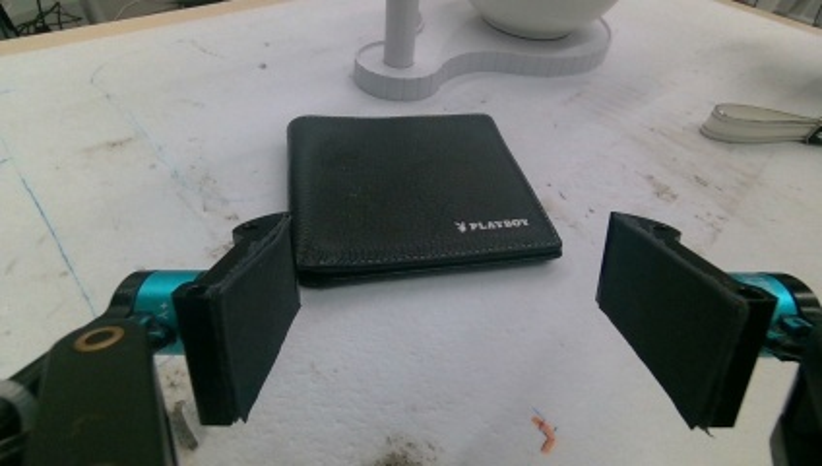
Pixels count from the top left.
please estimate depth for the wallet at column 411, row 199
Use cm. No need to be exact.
Approximately 19 cm.
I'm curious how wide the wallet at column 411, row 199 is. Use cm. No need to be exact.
roughly 11 cm
